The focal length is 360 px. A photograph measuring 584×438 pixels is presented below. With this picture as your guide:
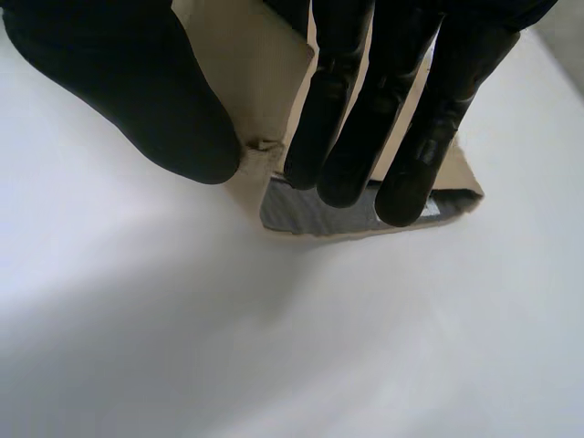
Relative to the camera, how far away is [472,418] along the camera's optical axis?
26.2 centimetres

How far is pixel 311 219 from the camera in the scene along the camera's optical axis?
10.70 inches

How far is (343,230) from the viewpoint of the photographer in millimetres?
280

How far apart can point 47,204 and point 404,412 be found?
259mm

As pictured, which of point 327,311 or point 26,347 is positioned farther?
point 327,311

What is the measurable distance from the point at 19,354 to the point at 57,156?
0.112 m

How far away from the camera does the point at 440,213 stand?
337mm

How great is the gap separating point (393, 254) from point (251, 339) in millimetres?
139

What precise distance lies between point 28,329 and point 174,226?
91 millimetres

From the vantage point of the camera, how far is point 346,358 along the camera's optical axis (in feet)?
0.784

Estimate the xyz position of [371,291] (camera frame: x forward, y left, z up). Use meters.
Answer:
(0.269, -0.062, -0.057)

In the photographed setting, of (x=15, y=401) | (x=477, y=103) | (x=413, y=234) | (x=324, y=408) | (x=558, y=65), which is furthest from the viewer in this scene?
(x=558, y=65)

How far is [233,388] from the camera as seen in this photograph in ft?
0.668

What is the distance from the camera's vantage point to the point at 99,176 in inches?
8.71

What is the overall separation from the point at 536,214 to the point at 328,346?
316mm

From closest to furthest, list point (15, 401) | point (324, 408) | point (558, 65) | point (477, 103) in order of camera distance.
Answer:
point (15, 401), point (324, 408), point (477, 103), point (558, 65)

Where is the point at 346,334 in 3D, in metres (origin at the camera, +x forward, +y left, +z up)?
(0.246, -0.039, -0.081)

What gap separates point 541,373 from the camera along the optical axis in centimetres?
30.9

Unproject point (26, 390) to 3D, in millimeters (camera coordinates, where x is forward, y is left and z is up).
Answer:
(169, 124, -83)

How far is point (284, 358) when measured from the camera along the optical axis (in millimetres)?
222

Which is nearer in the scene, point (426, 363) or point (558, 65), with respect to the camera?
point (426, 363)

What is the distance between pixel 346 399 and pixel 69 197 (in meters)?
0.209
